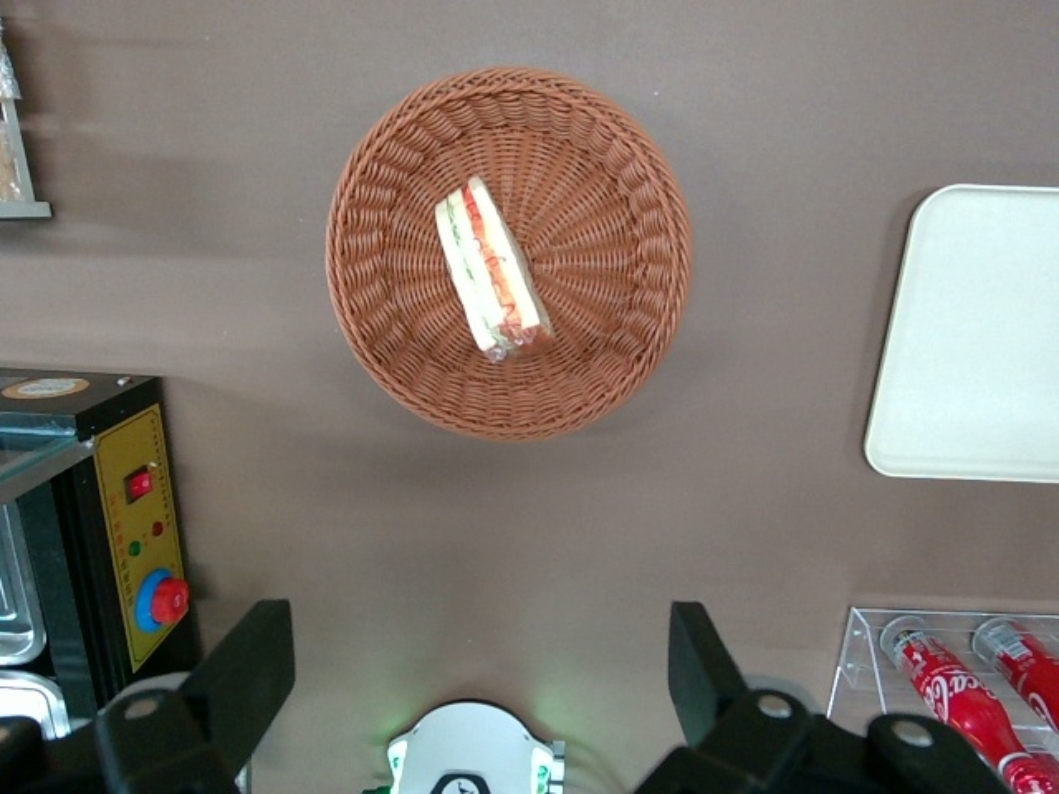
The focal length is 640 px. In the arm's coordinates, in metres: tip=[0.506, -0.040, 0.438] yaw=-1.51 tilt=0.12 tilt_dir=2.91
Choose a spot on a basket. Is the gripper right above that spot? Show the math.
Basket: at (586, 191)
Spot straight below the gripper: (534, 327)
Error right in the picture ~ 0.046 m
Error up in the picture ~ 0.117 m
Picture right, in the arm's axes = (cos(yaw), sin(yaw)) = (cos(-1.51), sin(-1.51)) = (0.061, -0.998)
Picture up, in the arm's axes = (-sin(yaw), cos(yaw)) = (0.998, 0.061)
Move = error right * picture right + error up * picture up = 0.046 * (0.061, -0.998) + 0.117 * (0.998, 0.061) = (0.120, -0.039) m
Goal = tip + move = (0.506, -0.040) + (0.120, -0.039) = (0.626, -0.079) m
Length of the move = sqrt(0.120**2 + (-0.039)**2) = 0.126 m
Lined up (within 0.02 m)? 0.126 >= 0.02, so no
